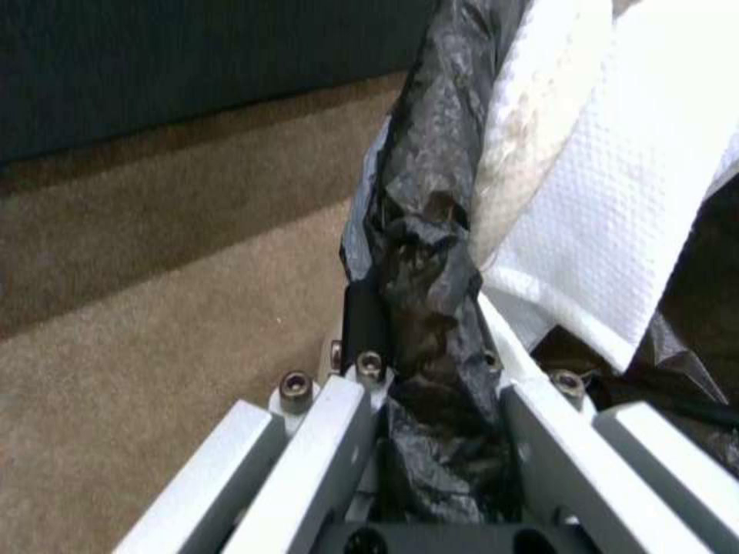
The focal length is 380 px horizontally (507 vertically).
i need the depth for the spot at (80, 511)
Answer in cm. 33.1 cm
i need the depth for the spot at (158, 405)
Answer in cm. 37.8 cm
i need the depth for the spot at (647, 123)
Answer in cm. 13.7 cm
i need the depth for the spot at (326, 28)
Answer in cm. 30.6 cm
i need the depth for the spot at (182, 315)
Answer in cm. 41.4 cm
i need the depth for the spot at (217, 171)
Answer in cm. 48.9 cm
